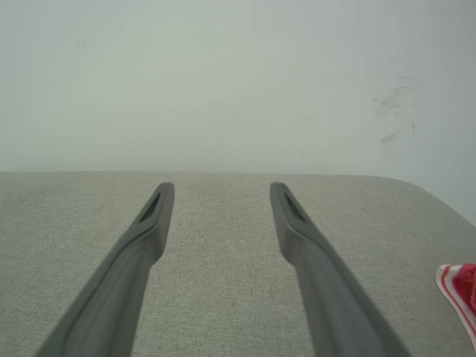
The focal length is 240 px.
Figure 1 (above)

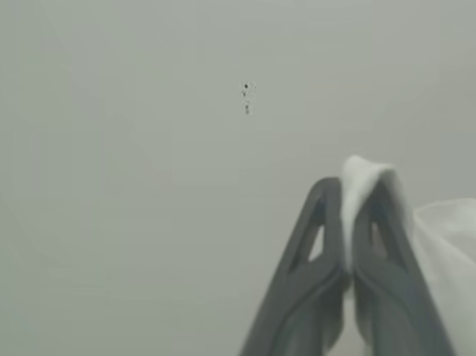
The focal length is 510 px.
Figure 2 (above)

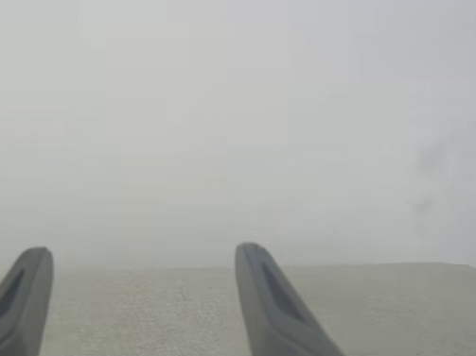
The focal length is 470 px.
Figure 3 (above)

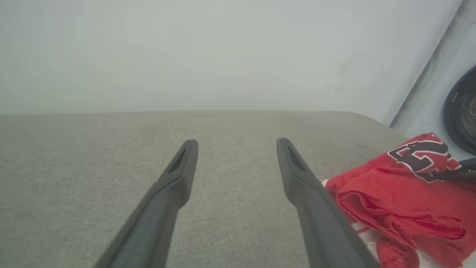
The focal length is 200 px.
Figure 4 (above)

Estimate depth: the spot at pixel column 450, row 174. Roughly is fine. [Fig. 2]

The depth is 65 centimeters.

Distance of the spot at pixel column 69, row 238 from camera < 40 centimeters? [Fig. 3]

No

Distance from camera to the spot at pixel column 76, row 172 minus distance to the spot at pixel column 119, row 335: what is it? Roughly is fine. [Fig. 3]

It's 23 centimeters deeper.

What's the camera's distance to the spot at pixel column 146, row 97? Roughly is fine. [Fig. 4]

About 58 centimeters.

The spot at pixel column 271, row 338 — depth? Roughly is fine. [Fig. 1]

Looks like 20 centimeters.

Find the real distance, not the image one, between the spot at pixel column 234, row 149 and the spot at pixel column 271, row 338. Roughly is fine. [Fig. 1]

About 49 centimeters.

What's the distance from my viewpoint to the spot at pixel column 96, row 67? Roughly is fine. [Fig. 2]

Estimated at 61 centimeters.

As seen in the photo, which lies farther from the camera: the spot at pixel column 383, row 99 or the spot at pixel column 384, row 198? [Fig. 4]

That would be the spot at pixel column 383, row 99.

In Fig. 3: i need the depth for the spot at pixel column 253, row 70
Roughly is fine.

I'd estimate 63 centimeters.

